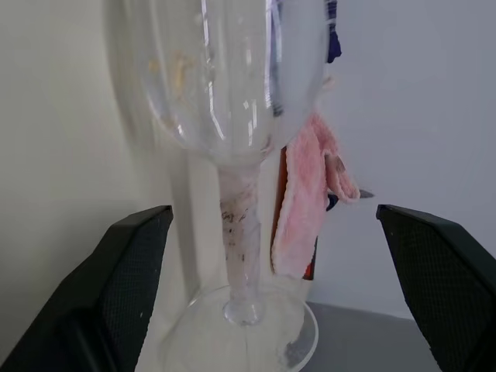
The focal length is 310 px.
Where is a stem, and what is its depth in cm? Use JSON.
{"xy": [243, 187], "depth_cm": 11.7}
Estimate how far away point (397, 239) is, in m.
0.093
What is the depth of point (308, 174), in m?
0.390
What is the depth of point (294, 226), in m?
0.388
